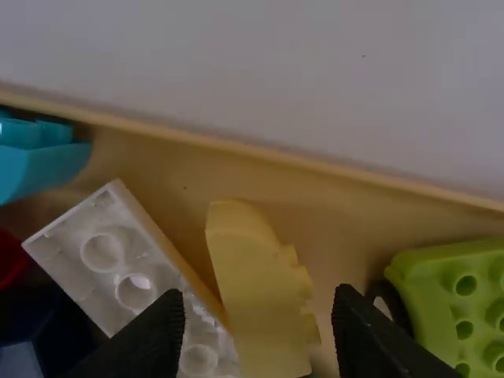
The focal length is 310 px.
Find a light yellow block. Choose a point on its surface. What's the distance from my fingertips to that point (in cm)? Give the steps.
Where the fingertips would meet: pixel (260, 303), depth: about 9.5 cm
Light yellow block: pixel (264, 287), depth: about 8.7 cm
Forward = object depth - fingertip depth = 8.7 - 9.5 = -0.8 cm
Right of the fingertips: about 0.1 cm
Down from the fingertips: about -0.7 cm
Straight-line distance = sqrt(forward^2 + right^2 + down^2) = sqrt((-0.8)^2 + 0.1^2 + (-0.7)^2) = 1.1 cm
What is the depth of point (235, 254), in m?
0.085
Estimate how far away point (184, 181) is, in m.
0.105
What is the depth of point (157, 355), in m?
0.072
